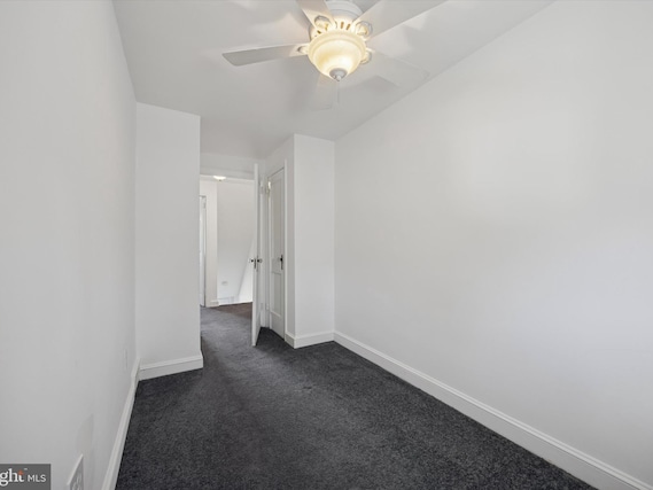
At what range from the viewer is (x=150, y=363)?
2.74 m

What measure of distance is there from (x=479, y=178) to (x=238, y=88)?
2.00m

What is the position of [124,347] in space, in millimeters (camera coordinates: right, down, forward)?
(-1345, 683, 2040)

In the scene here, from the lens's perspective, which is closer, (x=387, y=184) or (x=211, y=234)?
(x=387, y=184)

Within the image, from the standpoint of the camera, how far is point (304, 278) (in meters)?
3.47

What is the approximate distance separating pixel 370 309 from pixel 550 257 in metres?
1.74

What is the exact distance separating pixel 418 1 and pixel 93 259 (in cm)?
185

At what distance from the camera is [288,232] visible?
3.55 m

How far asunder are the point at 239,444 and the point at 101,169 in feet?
5.56

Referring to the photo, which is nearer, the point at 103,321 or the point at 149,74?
the point at 103,321

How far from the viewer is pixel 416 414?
2061 mm

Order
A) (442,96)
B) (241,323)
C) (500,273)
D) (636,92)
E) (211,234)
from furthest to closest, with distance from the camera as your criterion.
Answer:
(211,234), (241,323), (442,96), (500,273), (636,92)

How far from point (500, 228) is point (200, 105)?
2678mm

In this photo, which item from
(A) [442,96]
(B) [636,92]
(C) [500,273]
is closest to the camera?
(B) [636,92]

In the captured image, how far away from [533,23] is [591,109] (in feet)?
2.13

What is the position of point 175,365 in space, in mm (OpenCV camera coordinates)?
(-1403, 1122, 2821)

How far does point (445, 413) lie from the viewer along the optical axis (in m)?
2.06

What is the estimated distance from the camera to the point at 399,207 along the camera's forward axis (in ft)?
8.67

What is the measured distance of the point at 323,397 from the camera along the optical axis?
2.33 metres

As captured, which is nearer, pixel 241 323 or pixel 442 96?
pixel 442 96

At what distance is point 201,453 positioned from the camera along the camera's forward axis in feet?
5.74

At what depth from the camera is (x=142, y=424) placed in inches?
80.3

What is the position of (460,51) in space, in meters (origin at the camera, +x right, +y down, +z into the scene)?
(0.91, -1.31, 1.96)
